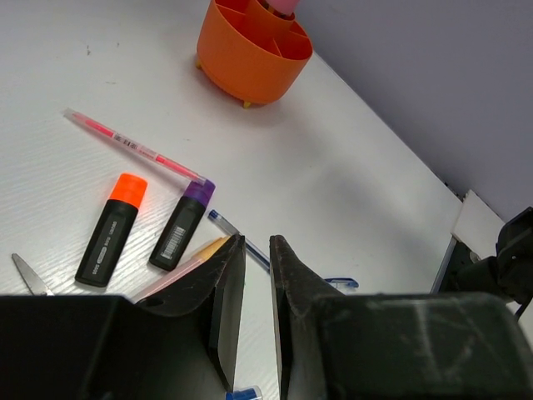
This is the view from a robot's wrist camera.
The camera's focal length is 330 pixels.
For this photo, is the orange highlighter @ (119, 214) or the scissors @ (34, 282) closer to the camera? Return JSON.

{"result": "scissors"}

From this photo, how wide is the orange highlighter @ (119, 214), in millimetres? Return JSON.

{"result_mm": 25}

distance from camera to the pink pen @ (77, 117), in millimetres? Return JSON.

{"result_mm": 321}

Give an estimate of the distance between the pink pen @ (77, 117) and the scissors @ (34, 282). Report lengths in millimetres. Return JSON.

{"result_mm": 171}

